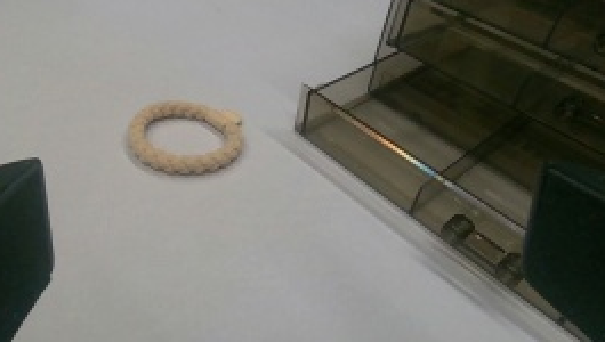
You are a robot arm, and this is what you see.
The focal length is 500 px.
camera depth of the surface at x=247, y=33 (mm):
355
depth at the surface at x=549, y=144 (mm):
264
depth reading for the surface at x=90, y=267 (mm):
184
